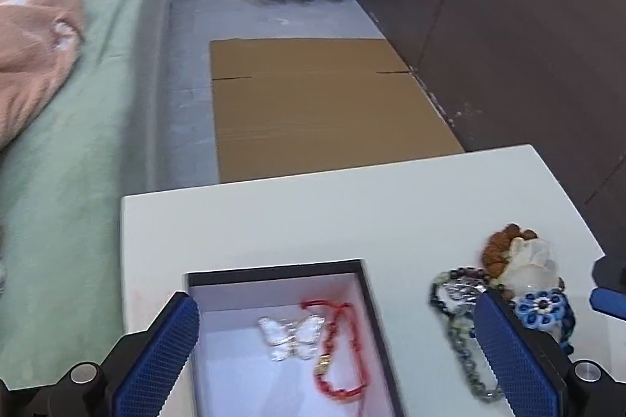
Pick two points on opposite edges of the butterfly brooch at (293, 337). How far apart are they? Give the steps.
Real size ≈ 3.7 cm
Edges: (264, 340), (320, 336)
Size in pixels = √((320 − 264)² + (340 − 336)²) = 56 px
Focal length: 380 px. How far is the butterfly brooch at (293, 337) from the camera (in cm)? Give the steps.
Distance = focal length × real size ÷ size in pixels = 380 × 3.7 ÷ 56 = 25.1 cm
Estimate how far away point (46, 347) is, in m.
0.20
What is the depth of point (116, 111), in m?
0.37
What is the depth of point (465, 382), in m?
0.24
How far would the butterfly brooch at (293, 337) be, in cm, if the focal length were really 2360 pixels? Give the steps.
Distance = focal length × real size ÷ size in pixels = 2360 × 3.7 ÷ 56 = 155.9 cm
